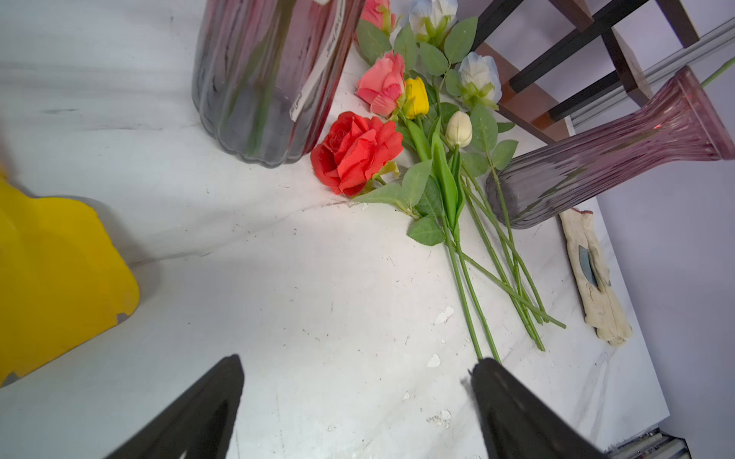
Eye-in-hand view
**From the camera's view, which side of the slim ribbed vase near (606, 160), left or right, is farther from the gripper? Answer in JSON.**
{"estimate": "right"}

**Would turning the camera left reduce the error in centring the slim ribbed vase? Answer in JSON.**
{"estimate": "no"}

